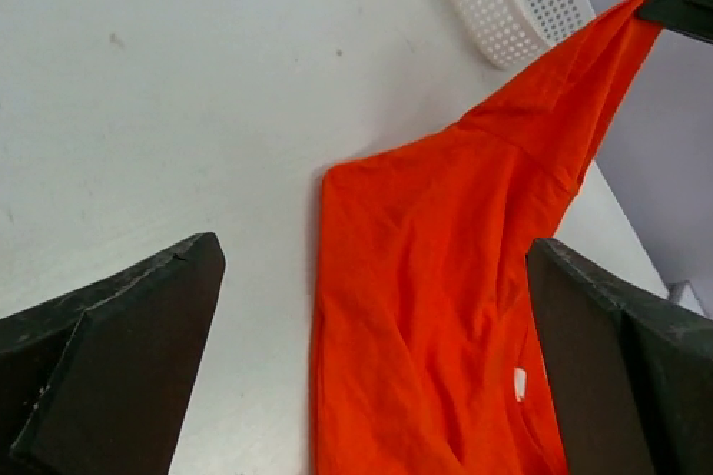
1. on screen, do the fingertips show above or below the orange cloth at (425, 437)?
Above.
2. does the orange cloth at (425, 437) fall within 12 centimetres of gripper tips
No.
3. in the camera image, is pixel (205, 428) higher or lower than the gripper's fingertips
Lower.
